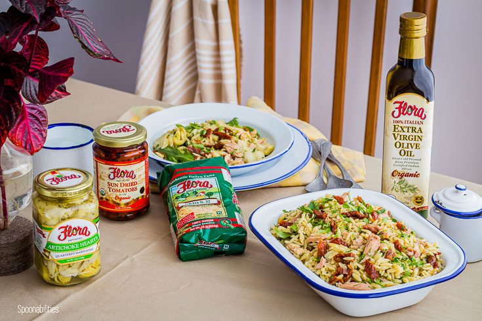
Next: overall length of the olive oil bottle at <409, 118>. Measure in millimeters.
about 247 mm

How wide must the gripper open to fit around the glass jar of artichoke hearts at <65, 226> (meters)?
about 0.075 m

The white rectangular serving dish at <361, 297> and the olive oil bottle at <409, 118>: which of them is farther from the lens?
the olive oil bottle

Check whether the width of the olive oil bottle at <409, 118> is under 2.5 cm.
no

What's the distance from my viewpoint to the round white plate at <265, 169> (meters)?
about 1.279 m

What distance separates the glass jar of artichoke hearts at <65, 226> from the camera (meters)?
about 0.989 m

